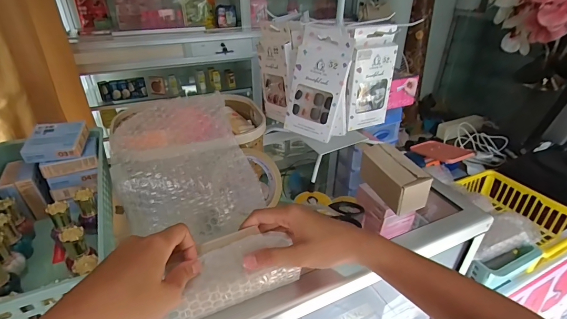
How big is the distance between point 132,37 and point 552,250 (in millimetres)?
1904

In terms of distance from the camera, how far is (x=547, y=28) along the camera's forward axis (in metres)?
0.854

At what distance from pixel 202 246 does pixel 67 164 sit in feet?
0.775

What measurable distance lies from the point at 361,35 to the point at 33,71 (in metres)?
1.080

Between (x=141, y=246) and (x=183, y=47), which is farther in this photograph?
(x=183, y=47)

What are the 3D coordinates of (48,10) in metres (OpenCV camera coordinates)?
(-0.884, -0.558, 1.193)

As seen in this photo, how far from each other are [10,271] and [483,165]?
113.0 centimetres

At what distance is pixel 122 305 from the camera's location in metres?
0.215

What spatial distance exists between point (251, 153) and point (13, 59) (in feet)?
2.787

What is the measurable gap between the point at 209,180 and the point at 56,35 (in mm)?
1248

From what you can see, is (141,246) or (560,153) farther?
(560,153)

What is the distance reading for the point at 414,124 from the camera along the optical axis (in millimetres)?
2502

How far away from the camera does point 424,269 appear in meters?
0.300

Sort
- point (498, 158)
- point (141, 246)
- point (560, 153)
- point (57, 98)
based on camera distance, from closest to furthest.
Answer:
1. point (141, 246)
2. point (560, 153)
3. point (498, 158)
4. point (57, 98)

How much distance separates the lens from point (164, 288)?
0.242 m

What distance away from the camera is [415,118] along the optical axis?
2464mm

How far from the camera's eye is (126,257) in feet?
0.789

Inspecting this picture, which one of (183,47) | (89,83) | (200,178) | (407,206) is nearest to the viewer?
(200,178)

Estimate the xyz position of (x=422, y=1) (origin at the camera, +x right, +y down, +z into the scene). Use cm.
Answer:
(99.1, -112.2, 226.3)

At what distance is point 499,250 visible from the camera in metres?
0.576

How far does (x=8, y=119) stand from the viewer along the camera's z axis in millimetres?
881

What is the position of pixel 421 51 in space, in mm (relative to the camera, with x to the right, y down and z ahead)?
(1012, -795, 2339)

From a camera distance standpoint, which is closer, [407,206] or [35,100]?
[407,206]
